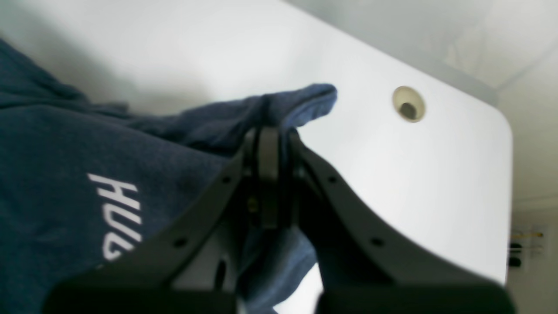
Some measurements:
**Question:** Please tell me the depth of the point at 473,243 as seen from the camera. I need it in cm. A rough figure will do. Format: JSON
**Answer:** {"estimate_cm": 36}

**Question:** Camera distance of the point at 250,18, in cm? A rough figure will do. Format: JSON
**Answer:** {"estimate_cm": 35}

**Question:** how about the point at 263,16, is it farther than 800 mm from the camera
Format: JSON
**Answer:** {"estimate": false}

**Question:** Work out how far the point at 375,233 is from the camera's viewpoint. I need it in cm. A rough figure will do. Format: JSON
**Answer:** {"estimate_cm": 6}

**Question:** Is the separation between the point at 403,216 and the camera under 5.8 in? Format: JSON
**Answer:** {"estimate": false}

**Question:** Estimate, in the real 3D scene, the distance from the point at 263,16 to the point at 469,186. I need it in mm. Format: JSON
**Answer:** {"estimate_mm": 424}

